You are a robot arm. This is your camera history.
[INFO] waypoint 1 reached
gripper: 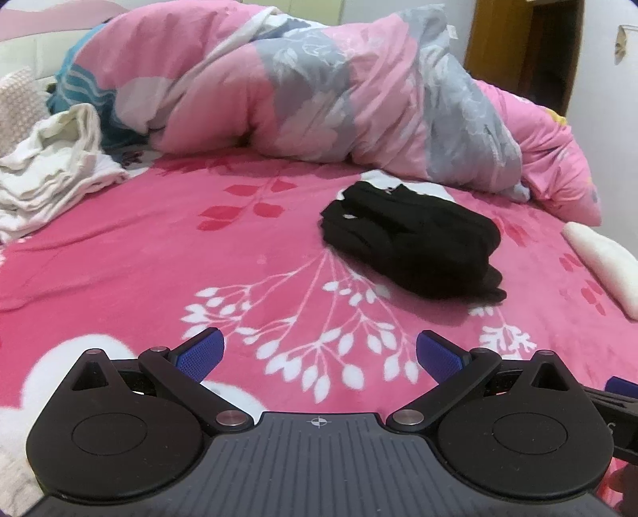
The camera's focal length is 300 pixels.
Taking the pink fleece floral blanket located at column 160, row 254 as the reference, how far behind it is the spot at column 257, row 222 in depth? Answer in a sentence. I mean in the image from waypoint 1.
From the viewpoint, the spot at column 257, row 222 is farther than the pink fleece floral blanket located at column 160, row 254 by approximately 8.9 centimetres.
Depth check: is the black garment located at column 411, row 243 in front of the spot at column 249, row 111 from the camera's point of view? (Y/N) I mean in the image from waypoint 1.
Y
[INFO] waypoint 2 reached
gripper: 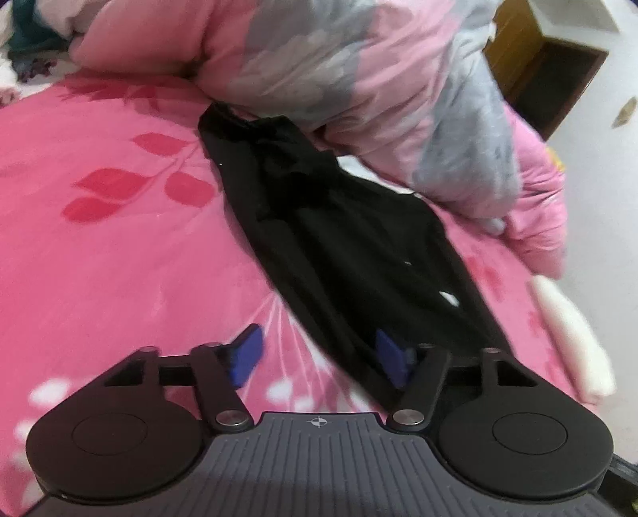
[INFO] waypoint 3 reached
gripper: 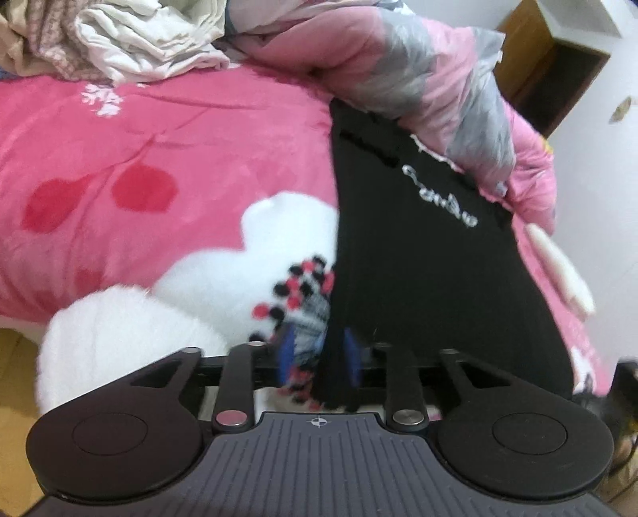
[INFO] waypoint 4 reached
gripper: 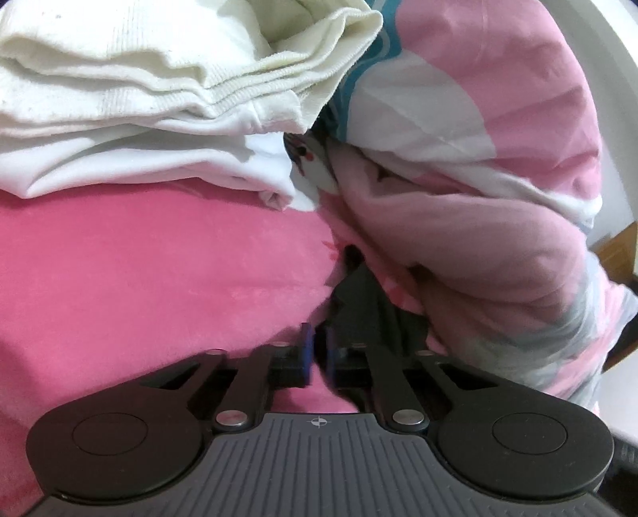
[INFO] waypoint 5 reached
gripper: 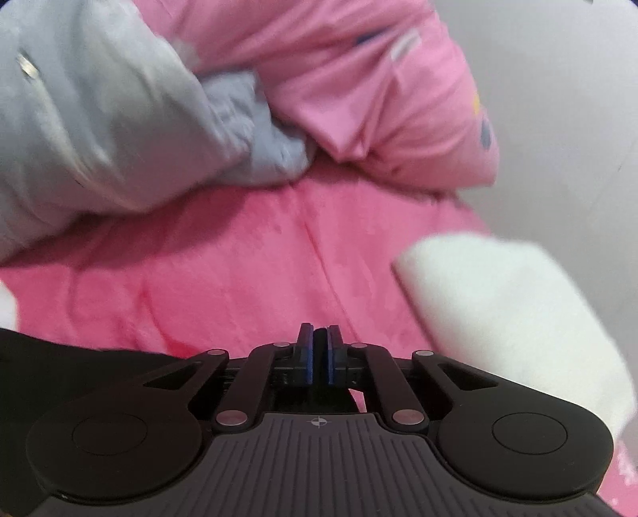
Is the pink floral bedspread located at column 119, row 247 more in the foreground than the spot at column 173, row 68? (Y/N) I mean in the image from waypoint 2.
Y
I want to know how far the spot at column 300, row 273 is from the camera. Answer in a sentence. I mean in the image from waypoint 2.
The spot at column 300, row 273 sits 19.5 centimetres from the camera.
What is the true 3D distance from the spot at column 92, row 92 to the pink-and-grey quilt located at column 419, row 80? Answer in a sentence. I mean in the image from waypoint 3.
From the spot at column 92, row 92 to the pink-and-grey quilt located at column 419, row 80 it is 56.2 centimetres.
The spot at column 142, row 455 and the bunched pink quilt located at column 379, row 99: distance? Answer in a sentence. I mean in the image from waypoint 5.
Taking depth into account, the spot at column 142, row 455 and the bunched pink quilt located at column 379, row 99 are 32.6 centimetres apart.
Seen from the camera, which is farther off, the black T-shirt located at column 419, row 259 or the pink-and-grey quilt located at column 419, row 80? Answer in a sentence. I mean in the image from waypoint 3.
Looking at the black T-shirt located at column 419, row 259 and the pink-and-grey quilt located at column 419, row 80, the one further back is the pink-and-grey quilt.
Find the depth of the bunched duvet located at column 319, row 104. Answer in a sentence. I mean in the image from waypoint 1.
From where the picture was taken, the bunched duvet located at column 319, row 104 is about 41.9 centimetres away.
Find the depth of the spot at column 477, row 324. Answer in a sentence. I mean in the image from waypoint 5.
Measured from the camera, the spot at column 477, row 324 is 19.2 centimetres away.
